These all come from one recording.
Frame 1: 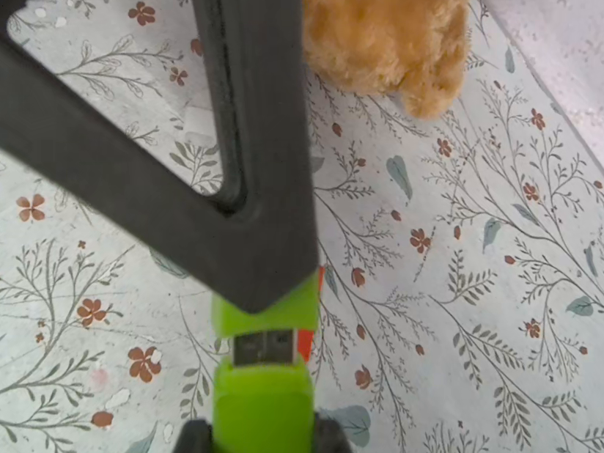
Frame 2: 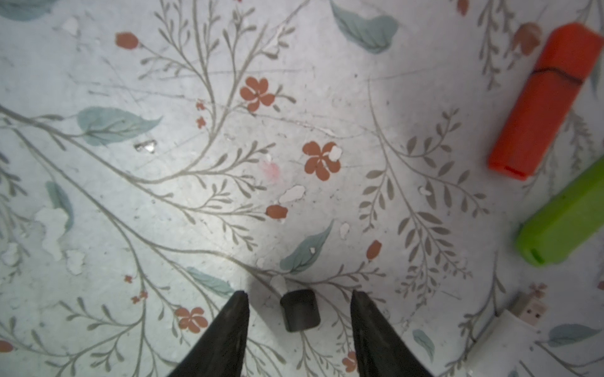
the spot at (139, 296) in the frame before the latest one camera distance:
26 cm
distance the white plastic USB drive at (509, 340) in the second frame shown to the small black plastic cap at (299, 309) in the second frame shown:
11 cm
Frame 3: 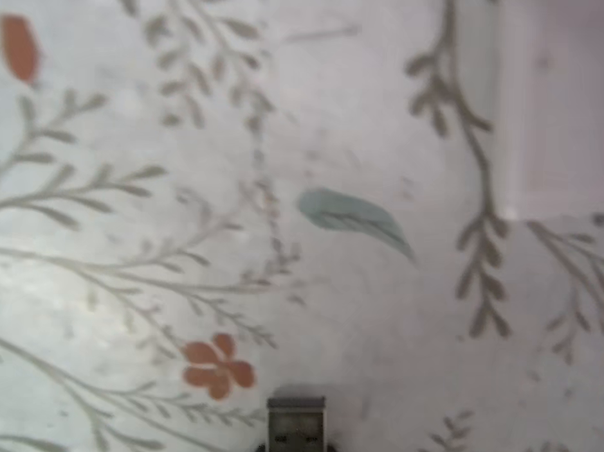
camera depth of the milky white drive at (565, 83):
7 cm
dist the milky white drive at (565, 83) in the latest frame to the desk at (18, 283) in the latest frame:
10 cm
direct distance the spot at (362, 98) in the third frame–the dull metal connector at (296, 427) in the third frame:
6 cm
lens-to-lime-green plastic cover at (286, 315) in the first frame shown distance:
9 cm
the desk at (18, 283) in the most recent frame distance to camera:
8 cm
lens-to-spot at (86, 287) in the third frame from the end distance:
25 cm
